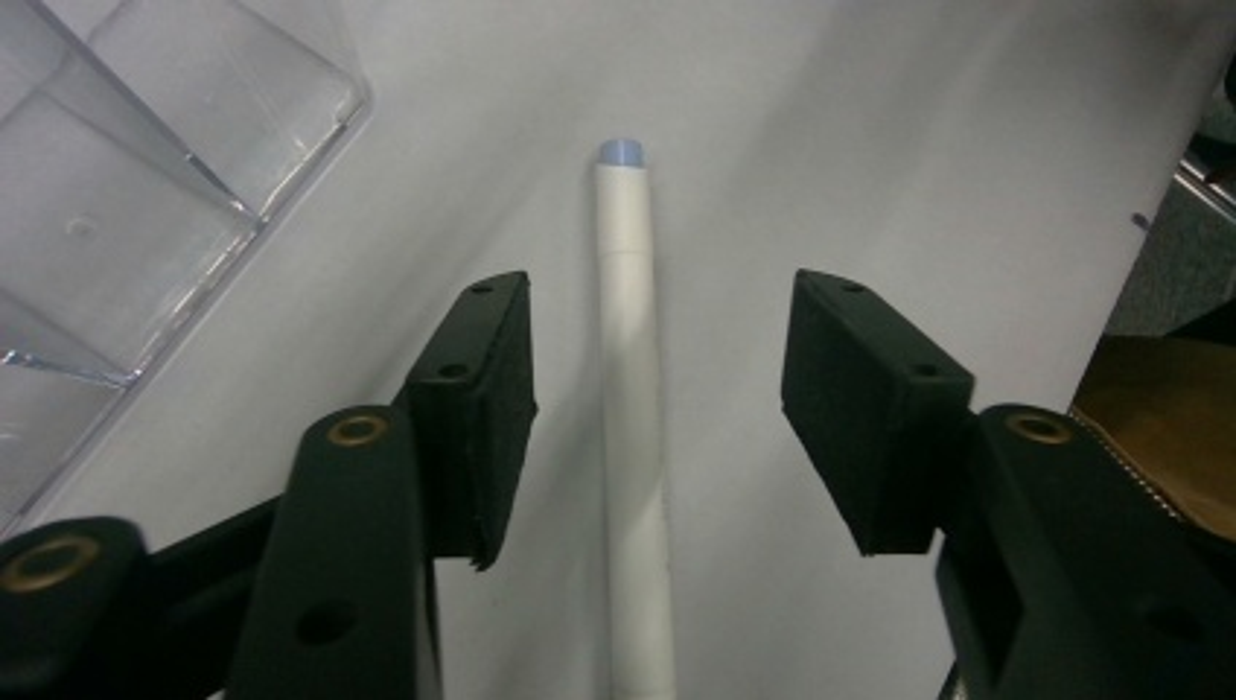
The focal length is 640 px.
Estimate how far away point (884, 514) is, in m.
0.081
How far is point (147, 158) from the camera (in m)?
0.139
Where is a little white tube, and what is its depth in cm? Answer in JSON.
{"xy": [642, 613], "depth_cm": 13.0}
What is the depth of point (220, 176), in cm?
14.1
